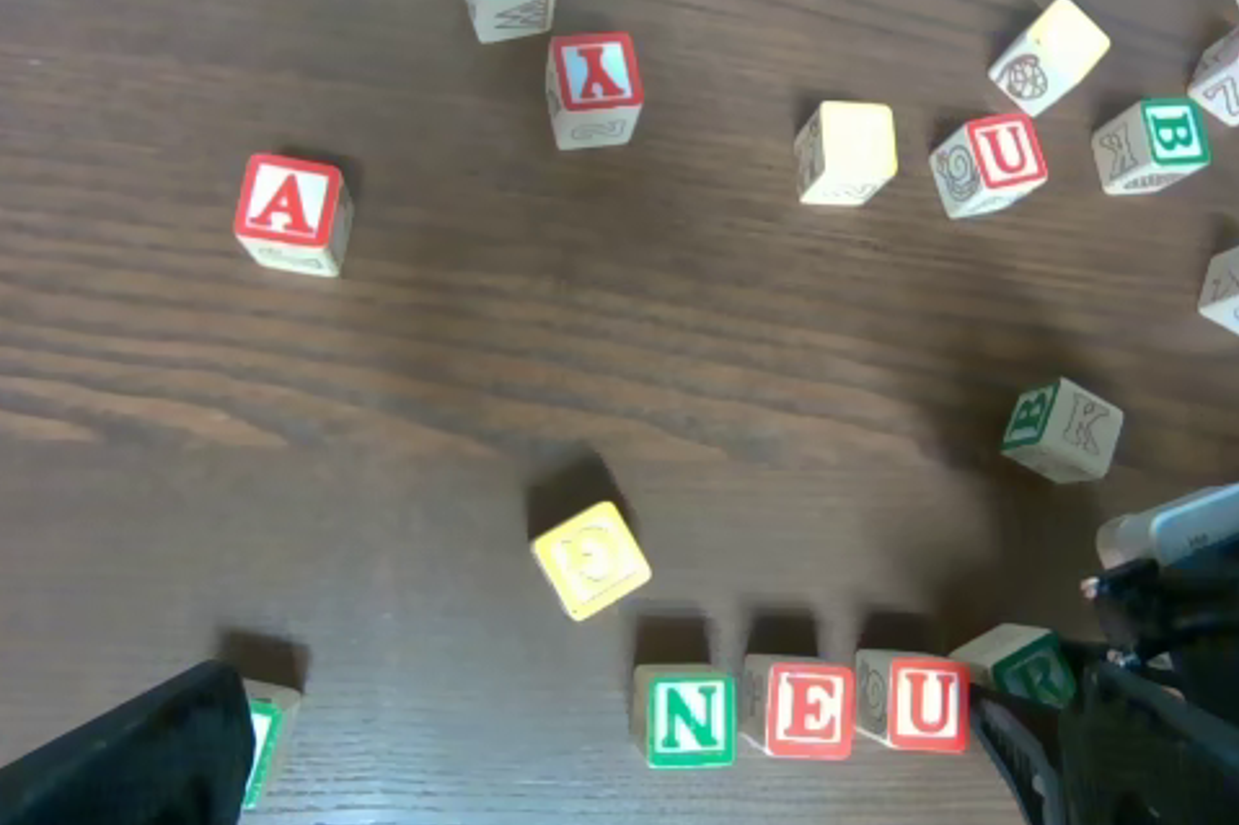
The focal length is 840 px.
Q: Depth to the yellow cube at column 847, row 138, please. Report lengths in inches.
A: 12.7
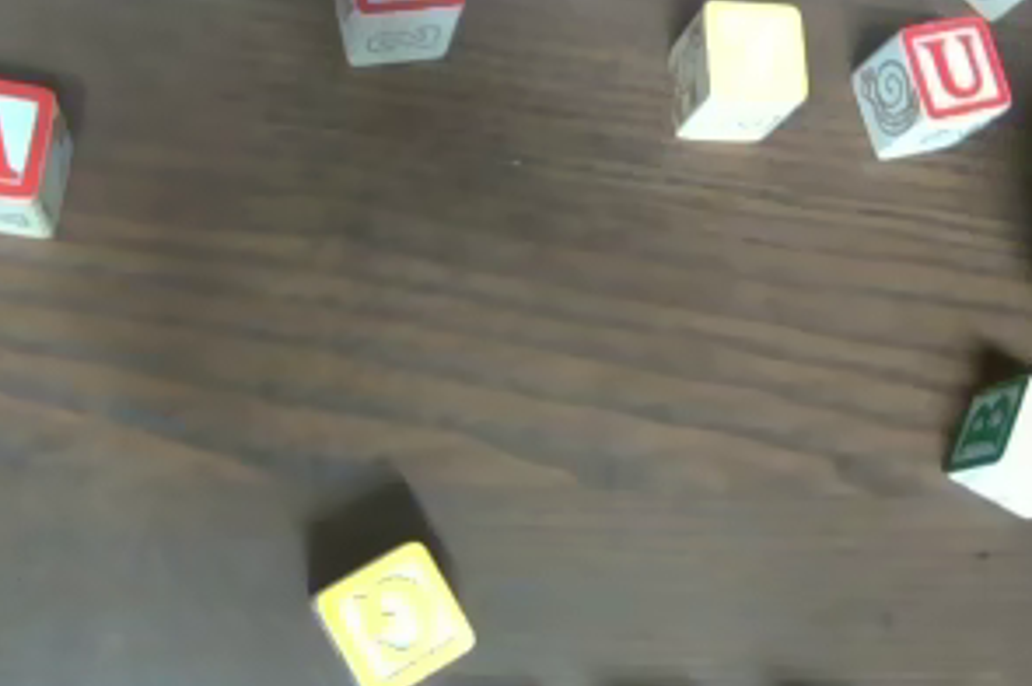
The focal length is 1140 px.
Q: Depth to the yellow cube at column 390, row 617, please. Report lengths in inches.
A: 11.0
